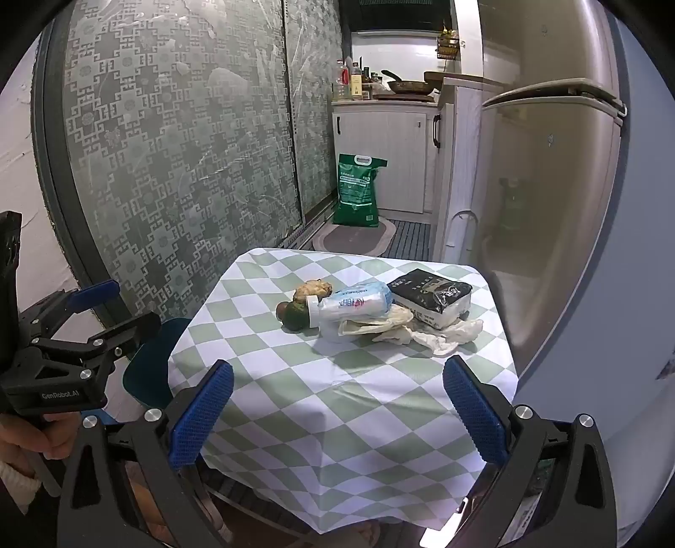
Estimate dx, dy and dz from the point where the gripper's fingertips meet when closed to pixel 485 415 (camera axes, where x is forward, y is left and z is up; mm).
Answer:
(-62, -48, -7)

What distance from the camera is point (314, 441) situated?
0.170 m

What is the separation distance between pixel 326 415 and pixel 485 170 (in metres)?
0.493

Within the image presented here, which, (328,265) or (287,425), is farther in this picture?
(328,265)

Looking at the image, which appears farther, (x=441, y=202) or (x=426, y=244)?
(x=426, y=244)

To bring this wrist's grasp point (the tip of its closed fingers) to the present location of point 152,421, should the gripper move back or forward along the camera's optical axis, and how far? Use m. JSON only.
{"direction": "back", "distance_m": 0.073}

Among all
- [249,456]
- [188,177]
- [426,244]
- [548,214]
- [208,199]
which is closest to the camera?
[548,214]

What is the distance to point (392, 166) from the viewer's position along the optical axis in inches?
52.21

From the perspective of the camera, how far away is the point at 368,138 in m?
1.274

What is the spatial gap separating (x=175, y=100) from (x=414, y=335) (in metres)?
0.714

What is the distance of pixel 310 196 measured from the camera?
132.0cm

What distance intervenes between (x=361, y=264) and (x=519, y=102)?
0.889 feet

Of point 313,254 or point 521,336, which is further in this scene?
point 313,254

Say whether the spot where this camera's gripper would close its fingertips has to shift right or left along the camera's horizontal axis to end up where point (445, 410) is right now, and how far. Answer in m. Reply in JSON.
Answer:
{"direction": "right", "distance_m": 0.078}

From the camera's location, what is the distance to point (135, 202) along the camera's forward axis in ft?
1.392

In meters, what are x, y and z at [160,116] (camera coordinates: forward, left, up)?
(0.404, 0.415, 0.395)

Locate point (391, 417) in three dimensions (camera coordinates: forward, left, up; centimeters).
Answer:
(16.5, -3.9, -9.5)

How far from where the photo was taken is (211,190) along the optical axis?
0.647 meters

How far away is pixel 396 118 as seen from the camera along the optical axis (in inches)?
45.23

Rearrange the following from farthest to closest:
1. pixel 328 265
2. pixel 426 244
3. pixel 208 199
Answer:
pixel 426 244 → pixel 208 199 → pixel 328 265

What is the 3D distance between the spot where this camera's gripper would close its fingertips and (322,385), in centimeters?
6.4

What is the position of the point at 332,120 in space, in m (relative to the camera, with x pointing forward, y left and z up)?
(1.374, 0.028, 1.016)

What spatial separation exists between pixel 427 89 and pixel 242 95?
115.8 cm

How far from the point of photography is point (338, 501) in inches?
6.81

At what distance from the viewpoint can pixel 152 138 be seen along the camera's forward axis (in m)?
0.411

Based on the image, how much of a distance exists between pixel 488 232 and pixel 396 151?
1148mm

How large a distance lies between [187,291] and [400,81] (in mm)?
1519
